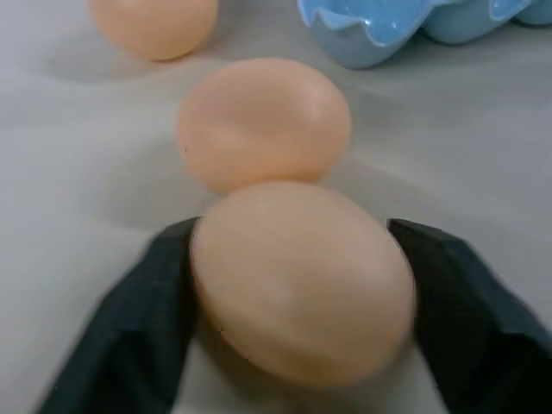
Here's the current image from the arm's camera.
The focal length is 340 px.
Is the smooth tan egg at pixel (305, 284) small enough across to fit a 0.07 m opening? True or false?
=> True.
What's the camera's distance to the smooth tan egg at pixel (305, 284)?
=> 0.066 m.
